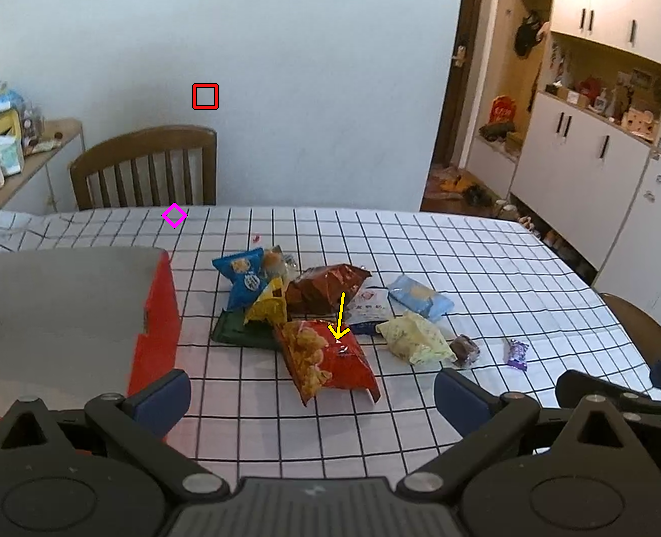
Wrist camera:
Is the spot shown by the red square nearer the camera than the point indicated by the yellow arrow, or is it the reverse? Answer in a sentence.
That's the point indicated by the yellow arrow.
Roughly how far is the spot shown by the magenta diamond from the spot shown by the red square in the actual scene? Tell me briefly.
approx 664 mm
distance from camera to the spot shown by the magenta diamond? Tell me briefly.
Around 621 mm.
